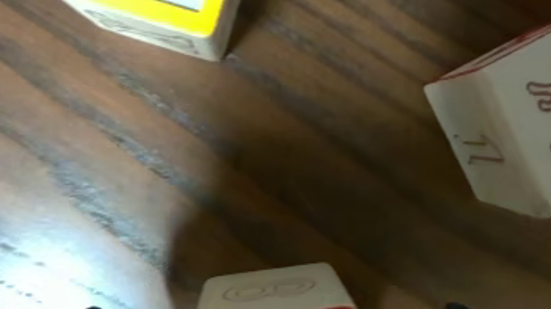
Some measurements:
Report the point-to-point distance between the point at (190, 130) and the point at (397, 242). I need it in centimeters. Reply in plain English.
Around 5.5 centimetres.
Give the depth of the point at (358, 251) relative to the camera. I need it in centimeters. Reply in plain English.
Somewhere near 12.1 centimetres.
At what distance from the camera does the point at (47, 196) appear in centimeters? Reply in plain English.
That's 11.6 centimetres.
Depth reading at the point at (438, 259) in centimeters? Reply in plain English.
The depth is 12.2 centimetres.
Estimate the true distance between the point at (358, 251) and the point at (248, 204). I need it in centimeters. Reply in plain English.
That's roughly 2.8 centimetres.
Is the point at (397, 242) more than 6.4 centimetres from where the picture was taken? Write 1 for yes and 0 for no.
1
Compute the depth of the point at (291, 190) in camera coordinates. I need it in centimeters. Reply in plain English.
About 11.9 centimetres.
